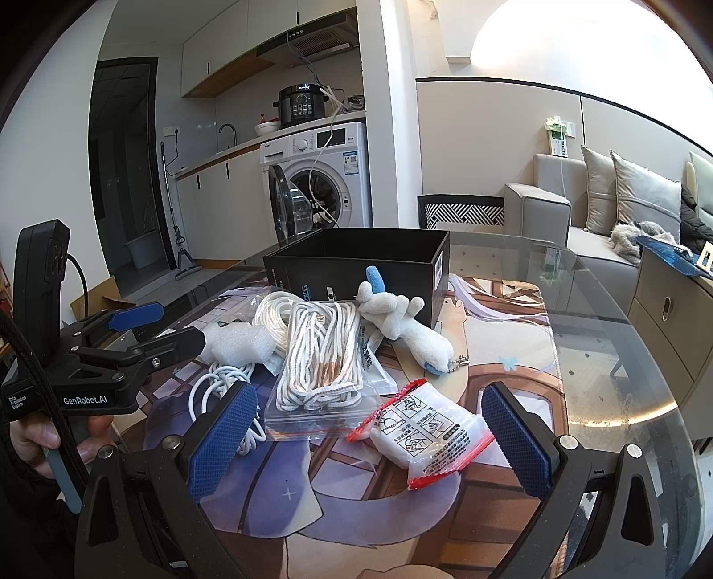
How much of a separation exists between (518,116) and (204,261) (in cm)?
256.3

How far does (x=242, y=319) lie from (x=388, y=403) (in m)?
0.226

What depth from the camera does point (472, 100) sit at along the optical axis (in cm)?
118.6

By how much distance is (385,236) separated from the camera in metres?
0.331

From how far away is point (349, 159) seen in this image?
1.112 metres

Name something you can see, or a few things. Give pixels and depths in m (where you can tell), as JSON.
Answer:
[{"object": "open black box", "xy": [357, 263], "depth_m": 0.233}, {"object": "red-edged white packet", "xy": [428, 434], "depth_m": 0.130}, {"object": "round glass table", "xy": [624, 356]}, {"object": "blue horn", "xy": [375, 279], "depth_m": 0.217}]

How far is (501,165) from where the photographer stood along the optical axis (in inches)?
52.03

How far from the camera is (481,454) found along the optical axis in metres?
0.136

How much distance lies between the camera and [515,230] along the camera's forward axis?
93.6cm

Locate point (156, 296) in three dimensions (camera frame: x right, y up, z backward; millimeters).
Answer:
(-1661, 93, -1650)

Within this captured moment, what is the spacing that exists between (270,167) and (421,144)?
940 mm

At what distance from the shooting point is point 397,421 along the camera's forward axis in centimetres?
14.2

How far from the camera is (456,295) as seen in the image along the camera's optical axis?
12.43 inches

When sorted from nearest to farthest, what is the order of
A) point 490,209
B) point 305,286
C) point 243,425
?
1. point 243,425
2. point 305,286
3. point 490,209

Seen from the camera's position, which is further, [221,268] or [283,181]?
[221,268]

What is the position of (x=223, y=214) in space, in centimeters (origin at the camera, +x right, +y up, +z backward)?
(-106.4, 68.5, -169.7)

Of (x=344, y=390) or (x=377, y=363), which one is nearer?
(x=344, y=390)

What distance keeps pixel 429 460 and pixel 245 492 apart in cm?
10.8
